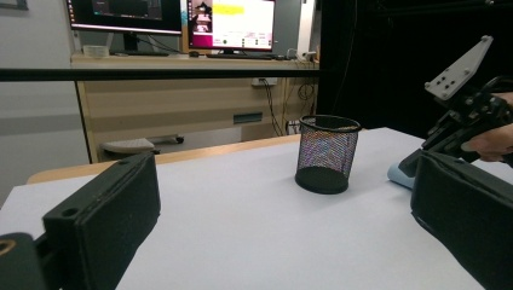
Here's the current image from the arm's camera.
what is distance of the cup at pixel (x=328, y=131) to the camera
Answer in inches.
Approximately 13.6 in.

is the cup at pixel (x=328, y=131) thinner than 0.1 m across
Yep.

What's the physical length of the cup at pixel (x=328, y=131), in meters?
Approximately 0.123 m.

